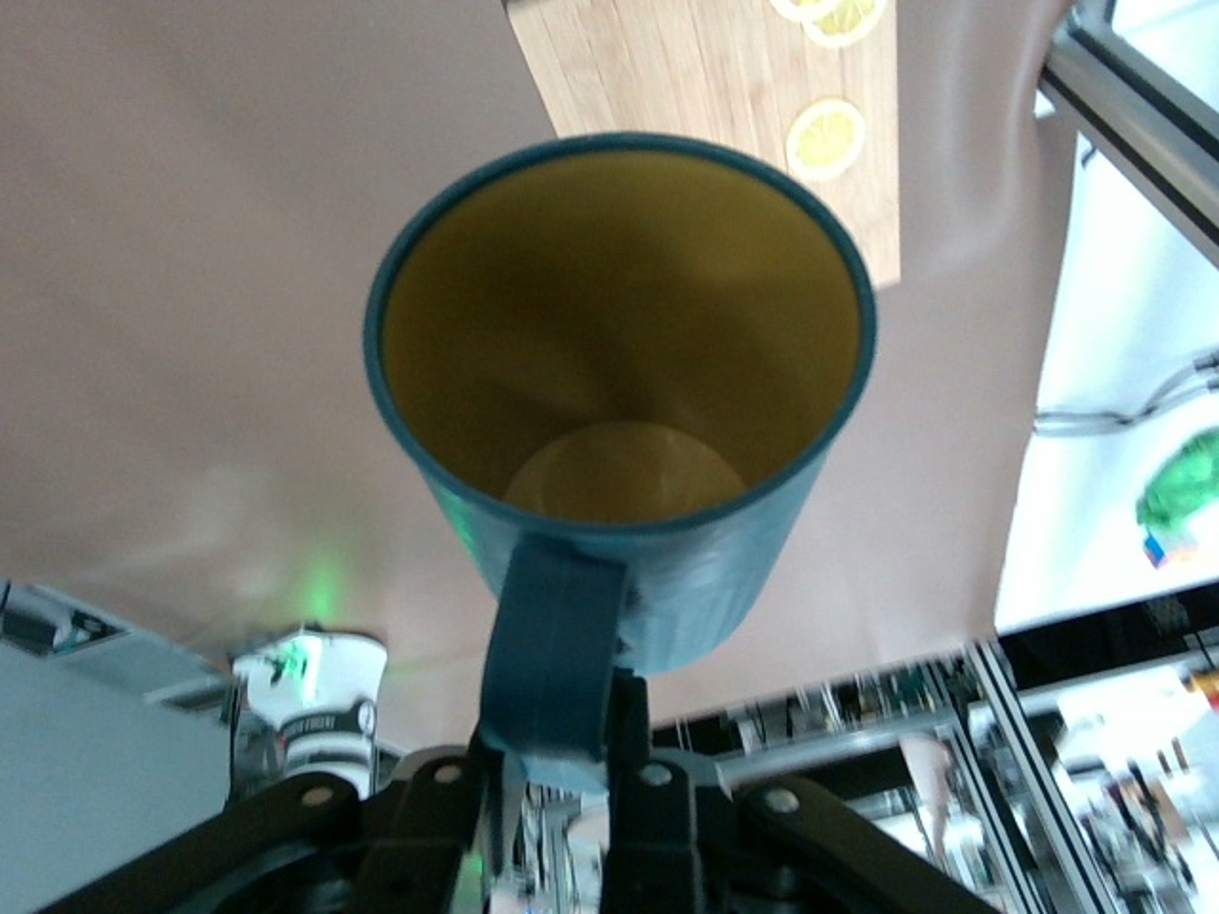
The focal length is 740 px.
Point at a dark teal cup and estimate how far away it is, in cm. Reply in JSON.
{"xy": [619, 328], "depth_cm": 17.3}
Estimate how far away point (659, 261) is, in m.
0.155
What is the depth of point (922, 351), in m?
0.759
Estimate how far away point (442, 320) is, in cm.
14.1
